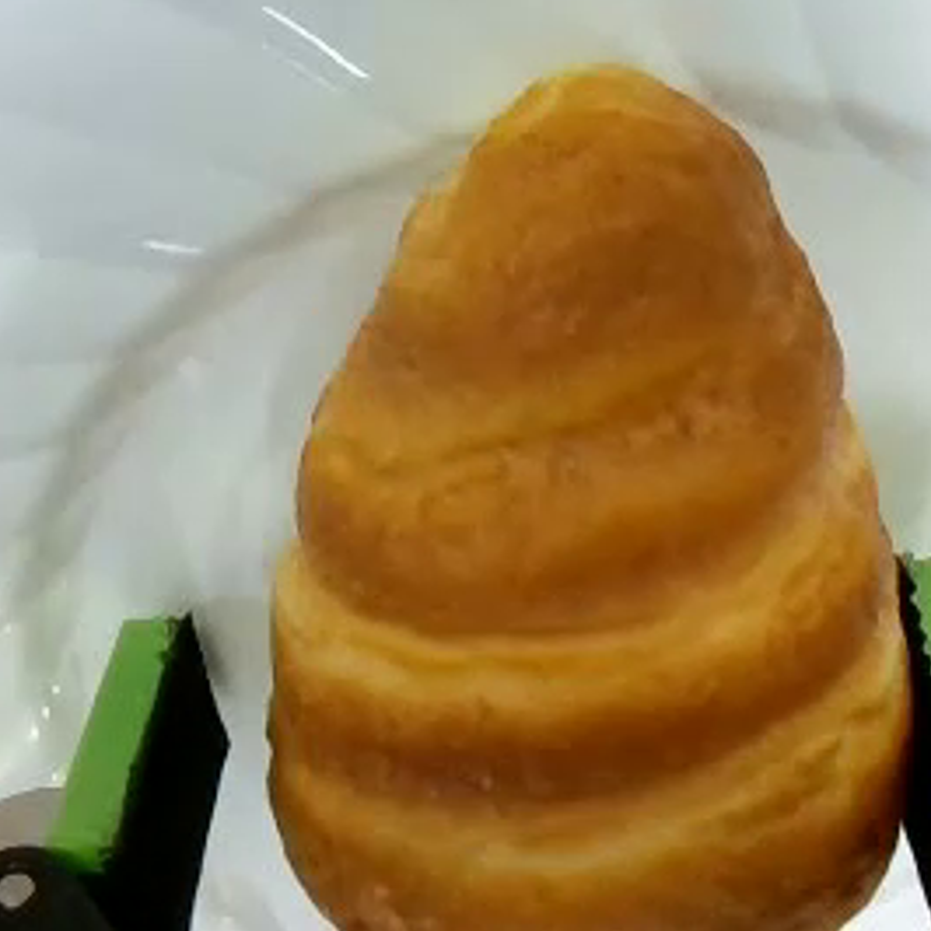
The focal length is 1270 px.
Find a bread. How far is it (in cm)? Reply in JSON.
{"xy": [579, 607], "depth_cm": 10.4}
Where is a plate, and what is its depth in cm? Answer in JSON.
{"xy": [12, 295], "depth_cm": 11.7}
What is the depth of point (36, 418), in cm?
12.4
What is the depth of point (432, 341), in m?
0.104
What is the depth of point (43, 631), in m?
0.139
